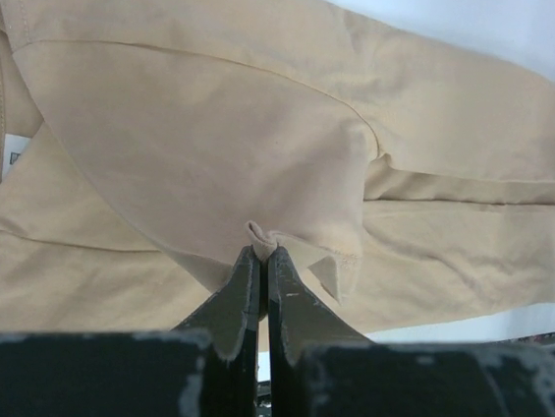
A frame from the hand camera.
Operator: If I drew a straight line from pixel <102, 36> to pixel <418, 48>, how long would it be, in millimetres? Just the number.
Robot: 237
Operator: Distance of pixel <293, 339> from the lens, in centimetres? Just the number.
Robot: 7.2
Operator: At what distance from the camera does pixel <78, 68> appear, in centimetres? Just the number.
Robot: 21.5
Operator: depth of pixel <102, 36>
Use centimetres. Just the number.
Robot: 21.5
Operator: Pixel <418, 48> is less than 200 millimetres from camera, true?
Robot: no
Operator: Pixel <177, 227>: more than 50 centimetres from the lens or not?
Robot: no
